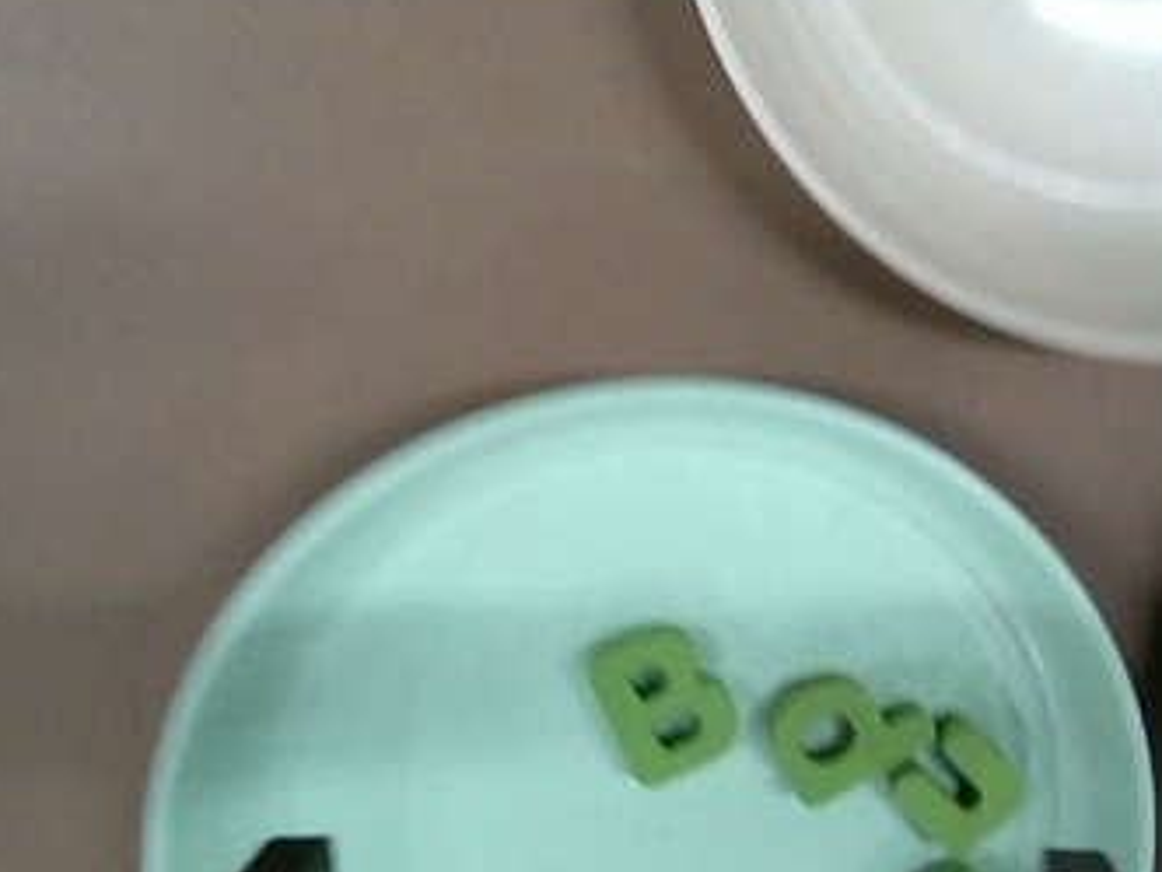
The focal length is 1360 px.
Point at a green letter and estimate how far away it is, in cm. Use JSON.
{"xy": [673, 716], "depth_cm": 27.9}
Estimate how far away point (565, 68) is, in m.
0.26
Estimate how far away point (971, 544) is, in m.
0.27
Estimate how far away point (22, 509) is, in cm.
26.3
